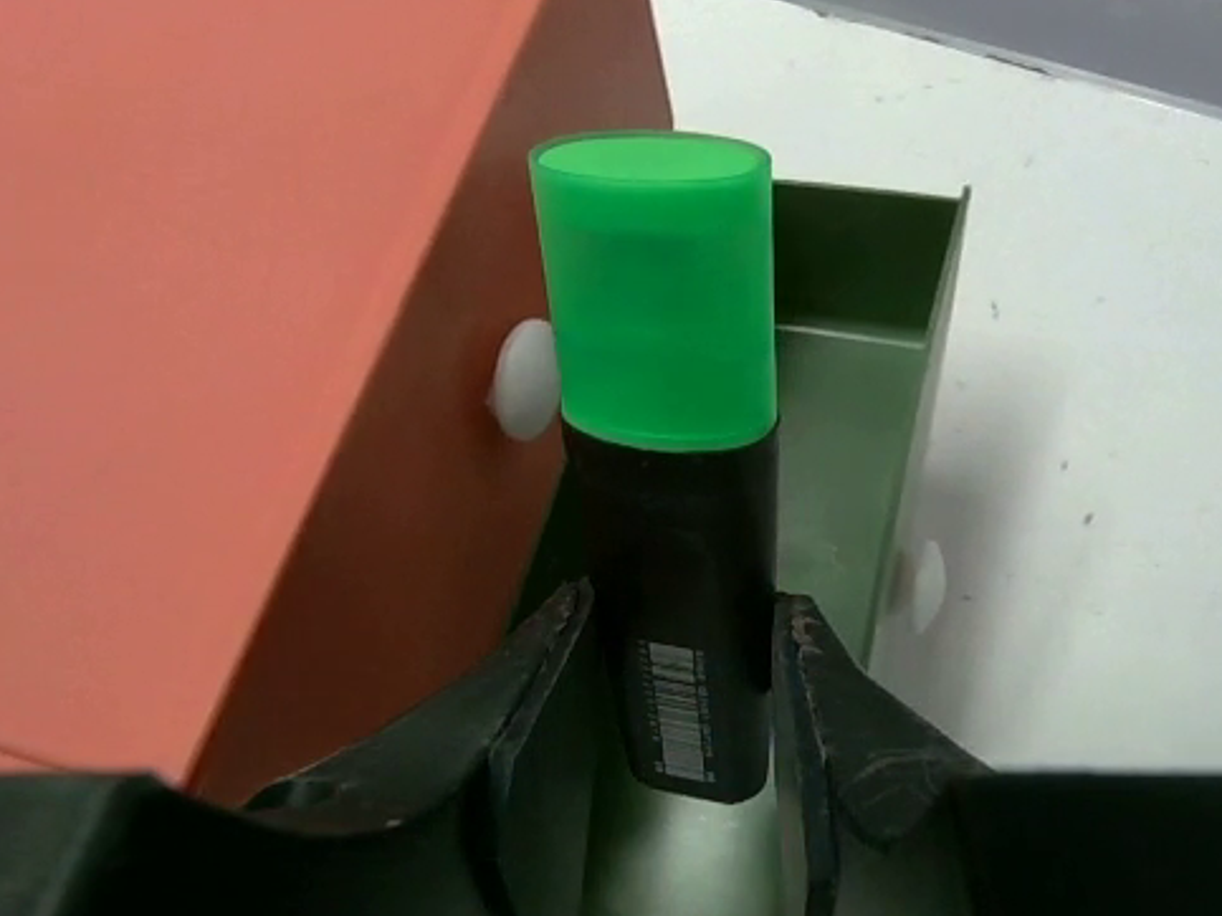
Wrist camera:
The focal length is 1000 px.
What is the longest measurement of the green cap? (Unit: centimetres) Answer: My estimate is 3.6 centimeters.
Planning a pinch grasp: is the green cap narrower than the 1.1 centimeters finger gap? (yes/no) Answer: no
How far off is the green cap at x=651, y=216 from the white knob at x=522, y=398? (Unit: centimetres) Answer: Somewhere around 7.5 centimeters.
